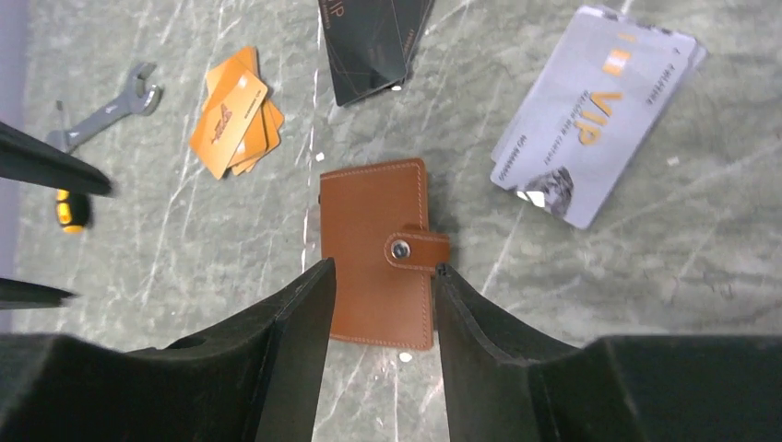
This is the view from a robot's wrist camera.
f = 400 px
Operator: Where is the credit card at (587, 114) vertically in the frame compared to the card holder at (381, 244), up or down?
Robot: Up
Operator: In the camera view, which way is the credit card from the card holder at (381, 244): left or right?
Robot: Right
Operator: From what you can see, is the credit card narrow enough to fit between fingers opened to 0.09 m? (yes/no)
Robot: Yes
